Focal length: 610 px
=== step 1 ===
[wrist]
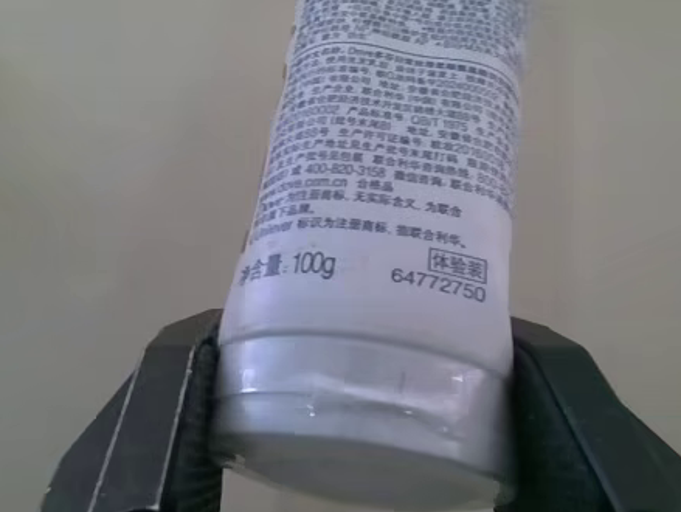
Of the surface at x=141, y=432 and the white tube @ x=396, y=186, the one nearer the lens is the surface at x=141, y=432.
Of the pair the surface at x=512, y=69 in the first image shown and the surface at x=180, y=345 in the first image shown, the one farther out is the surface at x=512, y=69 in the first image shown.
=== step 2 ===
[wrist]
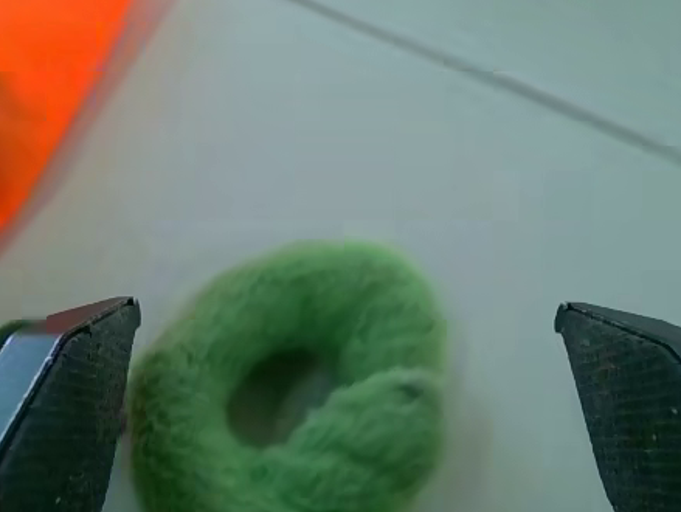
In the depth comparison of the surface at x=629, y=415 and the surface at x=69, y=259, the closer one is the surface at x=629, y=415.
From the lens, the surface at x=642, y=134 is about 19.8 cm away.
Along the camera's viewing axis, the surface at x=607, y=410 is 9.0 cm out.
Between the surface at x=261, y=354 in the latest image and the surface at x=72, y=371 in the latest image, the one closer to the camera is the surface at x=72, y=371 in the latest image.
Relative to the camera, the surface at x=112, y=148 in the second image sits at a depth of 16.3 cm.
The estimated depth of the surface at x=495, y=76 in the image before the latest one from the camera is 10.4 cm.
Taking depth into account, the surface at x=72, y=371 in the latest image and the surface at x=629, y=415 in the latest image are 7.3 cm apart.
